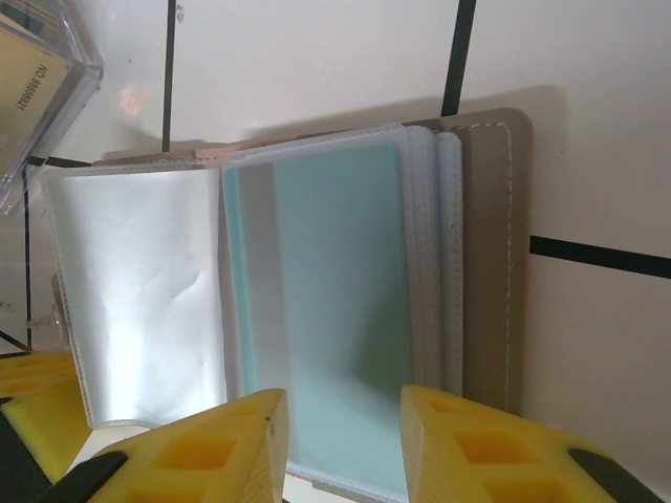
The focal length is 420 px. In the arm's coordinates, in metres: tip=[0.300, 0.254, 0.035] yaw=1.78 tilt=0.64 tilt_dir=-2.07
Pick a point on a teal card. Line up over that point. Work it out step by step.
Teal card: pixel (336, 305)
Going straight down, the gripper lands at: (374, 385)
Error right in the picture: about -0.010 m
Error up in the picture: about 0.020 m
Picture right, in the arm's axes = (cos(yaw), sin(yaw)) = (cos(1.78), sin(1.78)) = (-0.208, 0.978)
Picture up, in the arm's axes = (-sin(yaw), cos(yaw)) = (-0.978, -0.208)
Move = error right * picture right + error up * picture up = -0.010 * (-0.208, 0.978) + 0.020 * (-0.978, -0.208) = (-0.017, -0.014) m
New position = tip + move = (0.300, 0.254) + (-0.017, -0.014) = (0.283, 0.240) m
Length of the move = sqrt((-0.017)^2 + (-0.014)^2) = 0.022 m
Lined up before the move (within 0.02 m)? 0.022 >= 0.02, so no
